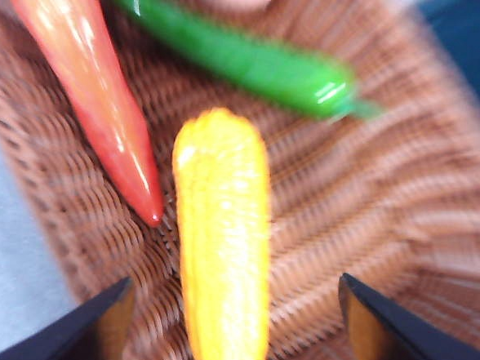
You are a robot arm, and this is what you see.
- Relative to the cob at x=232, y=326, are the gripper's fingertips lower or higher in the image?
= higher
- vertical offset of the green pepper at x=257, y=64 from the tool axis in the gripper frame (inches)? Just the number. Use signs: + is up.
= 2.6
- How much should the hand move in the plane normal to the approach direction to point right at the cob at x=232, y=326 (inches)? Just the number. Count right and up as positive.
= [-0.1, -1.7]
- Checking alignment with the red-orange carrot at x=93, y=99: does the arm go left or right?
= left
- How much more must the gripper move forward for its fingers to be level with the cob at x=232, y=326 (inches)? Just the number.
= 1.3
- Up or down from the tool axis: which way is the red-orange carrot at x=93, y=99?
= up
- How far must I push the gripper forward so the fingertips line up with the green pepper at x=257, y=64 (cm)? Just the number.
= 11.6
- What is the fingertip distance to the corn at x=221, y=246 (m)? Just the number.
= 0.051
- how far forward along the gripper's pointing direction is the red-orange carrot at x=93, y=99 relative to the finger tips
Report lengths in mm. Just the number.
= 92
